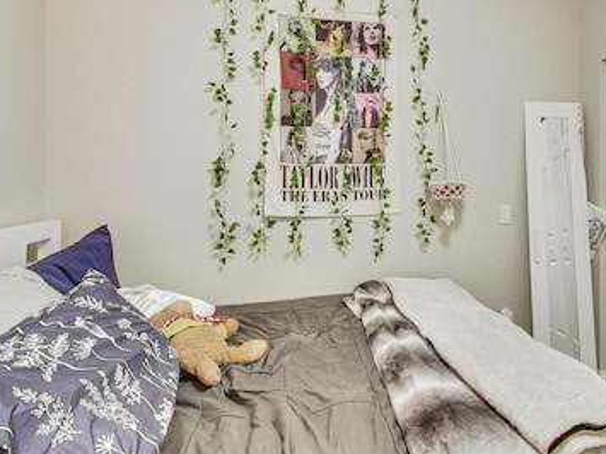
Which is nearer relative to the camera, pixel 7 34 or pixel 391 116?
pixel 7 34

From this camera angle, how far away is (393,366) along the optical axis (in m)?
1.36

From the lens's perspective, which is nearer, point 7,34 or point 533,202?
point 7,34

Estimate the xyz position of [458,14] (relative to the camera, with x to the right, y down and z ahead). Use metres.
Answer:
(0.91, -1.23, 2.44)

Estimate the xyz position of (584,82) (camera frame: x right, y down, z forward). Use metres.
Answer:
(1.75, -0.90, 2.46)

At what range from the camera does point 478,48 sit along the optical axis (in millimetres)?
2457

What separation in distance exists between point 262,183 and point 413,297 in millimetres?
992

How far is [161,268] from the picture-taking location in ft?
7.90

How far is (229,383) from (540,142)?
214 cm

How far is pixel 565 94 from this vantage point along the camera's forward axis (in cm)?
251

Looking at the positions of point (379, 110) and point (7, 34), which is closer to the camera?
point (7, 34)

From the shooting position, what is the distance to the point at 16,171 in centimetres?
213

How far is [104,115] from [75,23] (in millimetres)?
427

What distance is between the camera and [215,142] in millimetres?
2383

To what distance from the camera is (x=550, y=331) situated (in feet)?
7.97

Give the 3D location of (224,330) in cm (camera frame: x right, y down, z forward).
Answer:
(-27, 38, 177)

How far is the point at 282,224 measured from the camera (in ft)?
7.97

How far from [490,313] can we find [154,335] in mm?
1184

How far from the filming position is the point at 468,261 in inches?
99.4

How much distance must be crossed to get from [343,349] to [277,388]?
361 mm

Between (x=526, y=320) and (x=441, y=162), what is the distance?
113 centimetres
